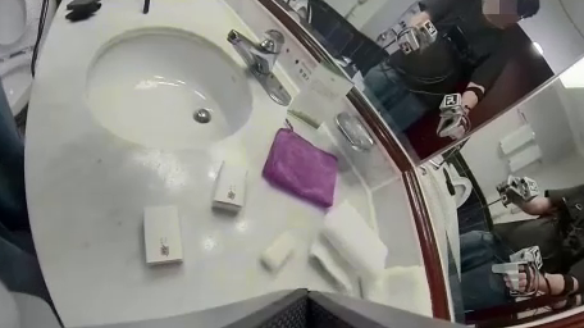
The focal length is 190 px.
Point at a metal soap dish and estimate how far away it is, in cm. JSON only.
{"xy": [348, 131], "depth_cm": 41.0}
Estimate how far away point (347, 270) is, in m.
0.31
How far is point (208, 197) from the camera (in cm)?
26.0
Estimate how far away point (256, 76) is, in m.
0.45
